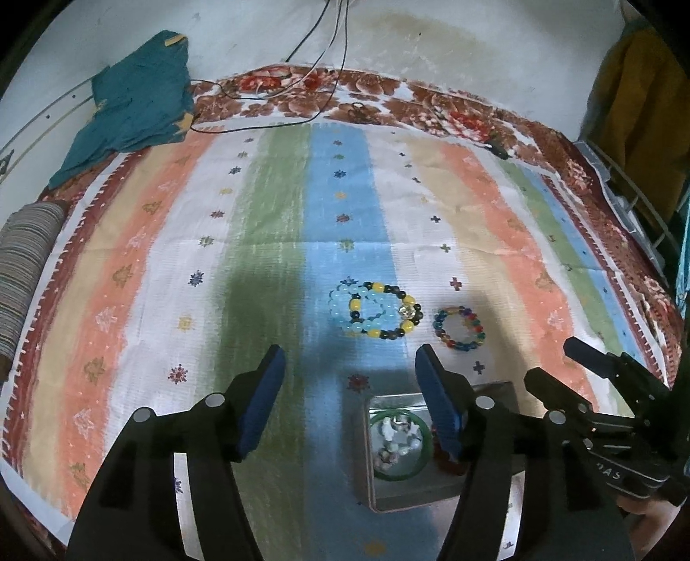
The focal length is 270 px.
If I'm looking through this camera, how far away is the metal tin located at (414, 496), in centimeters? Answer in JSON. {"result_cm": 17.4}
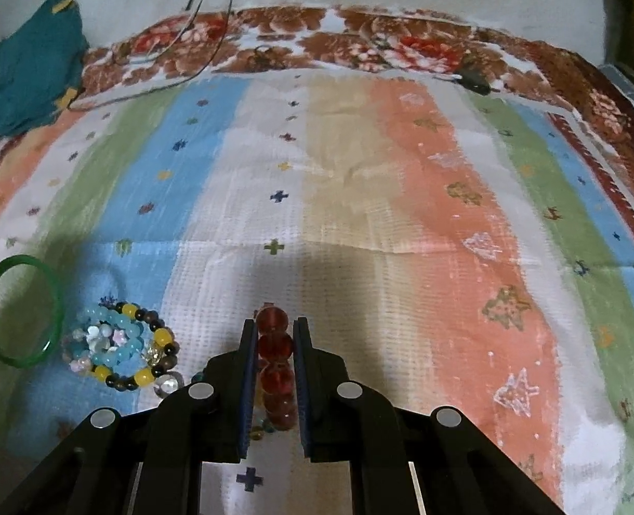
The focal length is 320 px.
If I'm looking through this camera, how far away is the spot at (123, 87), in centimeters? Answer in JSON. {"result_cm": 52.1}
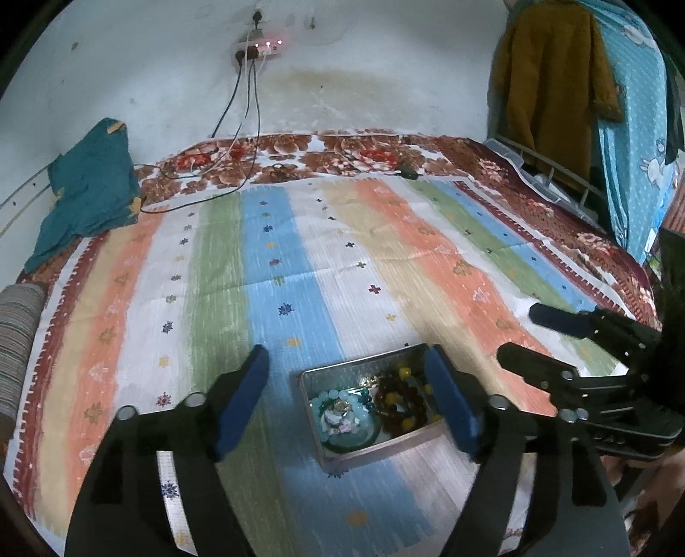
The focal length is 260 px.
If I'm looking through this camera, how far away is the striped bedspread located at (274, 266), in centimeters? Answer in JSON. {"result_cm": 45.0}
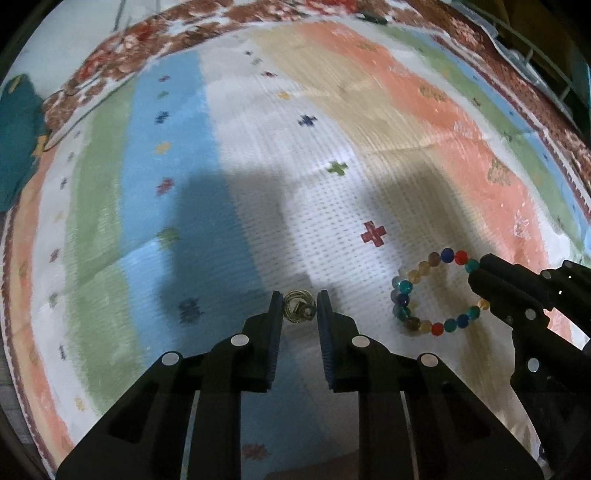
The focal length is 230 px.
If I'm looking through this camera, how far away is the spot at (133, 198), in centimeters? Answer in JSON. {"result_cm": 17.3}
